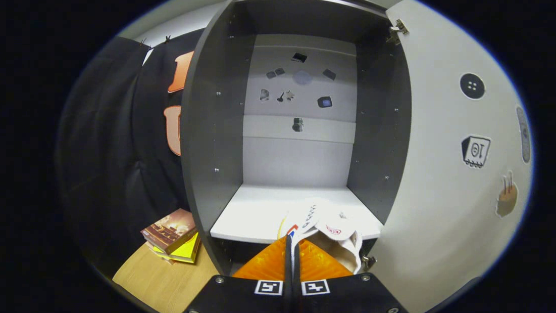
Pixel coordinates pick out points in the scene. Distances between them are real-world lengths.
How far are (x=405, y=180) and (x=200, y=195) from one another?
1.054ft

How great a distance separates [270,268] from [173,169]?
865 mm

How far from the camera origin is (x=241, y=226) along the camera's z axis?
0.270m

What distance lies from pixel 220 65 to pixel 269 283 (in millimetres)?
350

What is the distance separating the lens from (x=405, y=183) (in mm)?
194

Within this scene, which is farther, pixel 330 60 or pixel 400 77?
pixel 330 60

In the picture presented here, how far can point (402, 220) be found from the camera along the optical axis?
0.183m

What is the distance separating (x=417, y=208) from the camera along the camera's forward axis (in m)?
0.156

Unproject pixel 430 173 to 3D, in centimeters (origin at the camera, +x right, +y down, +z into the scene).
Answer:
(19.4, 2.0, 14.4)

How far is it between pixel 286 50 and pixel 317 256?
0.589m

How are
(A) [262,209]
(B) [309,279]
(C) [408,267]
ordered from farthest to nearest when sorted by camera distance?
(A) [262,209] → (C) [408,267] → (B) [309,279]

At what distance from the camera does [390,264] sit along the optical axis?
0.171m

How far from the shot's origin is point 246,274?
0.245ft

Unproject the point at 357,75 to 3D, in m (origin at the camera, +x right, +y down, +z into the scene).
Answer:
(0.246, -0.310, 0.430)

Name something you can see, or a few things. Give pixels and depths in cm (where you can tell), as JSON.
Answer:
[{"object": "white high-top shoe", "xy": [329, 227]}, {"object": "hinge", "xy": [399, 29]}, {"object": "shoe cabinet", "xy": [213, 146], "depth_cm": 28.7}, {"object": "wooden tabletop", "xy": [157, 282]}, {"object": "white shelf", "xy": [253, 214], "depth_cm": 31.3}]

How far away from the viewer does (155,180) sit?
0.749 meters

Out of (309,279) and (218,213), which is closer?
(309,279)

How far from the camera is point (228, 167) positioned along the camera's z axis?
37.2cm
